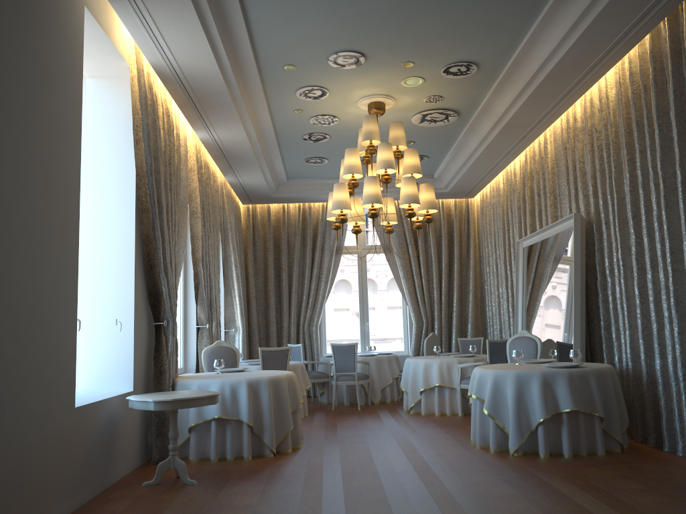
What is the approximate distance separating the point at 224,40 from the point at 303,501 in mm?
4336

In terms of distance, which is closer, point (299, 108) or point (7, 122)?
point (7, 122)

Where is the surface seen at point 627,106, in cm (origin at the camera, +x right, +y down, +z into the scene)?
(312, -166, 651)

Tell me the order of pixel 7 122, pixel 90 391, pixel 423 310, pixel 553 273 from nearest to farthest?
pixel 7 122, pixel 90 391, pixel 553 273, pixel 423 310

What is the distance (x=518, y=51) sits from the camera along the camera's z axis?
656cm

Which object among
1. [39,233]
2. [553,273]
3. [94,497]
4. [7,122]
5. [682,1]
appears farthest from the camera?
[553,273]

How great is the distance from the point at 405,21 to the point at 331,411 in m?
6.29

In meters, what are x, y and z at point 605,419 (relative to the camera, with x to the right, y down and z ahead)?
(2.64, 1.63, 5.97)

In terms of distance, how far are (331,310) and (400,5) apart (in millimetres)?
14296

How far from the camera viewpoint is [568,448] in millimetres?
5753

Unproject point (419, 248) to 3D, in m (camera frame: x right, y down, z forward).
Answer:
(1.63, -0.18, 12.61)

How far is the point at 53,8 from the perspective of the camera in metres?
4.38

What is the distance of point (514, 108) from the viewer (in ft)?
25.4

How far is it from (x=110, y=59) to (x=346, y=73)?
8.58 ft

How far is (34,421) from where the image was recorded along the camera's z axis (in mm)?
3919

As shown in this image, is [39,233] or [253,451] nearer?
[39,233]

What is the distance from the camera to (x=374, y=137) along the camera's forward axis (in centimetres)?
751

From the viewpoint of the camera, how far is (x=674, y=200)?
5705mm

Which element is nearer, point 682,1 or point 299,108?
point 682,1

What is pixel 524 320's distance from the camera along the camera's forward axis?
357 inches

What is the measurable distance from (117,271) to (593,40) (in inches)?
209

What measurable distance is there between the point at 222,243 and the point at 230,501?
22.0 feet

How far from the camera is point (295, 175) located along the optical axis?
11.4 meters
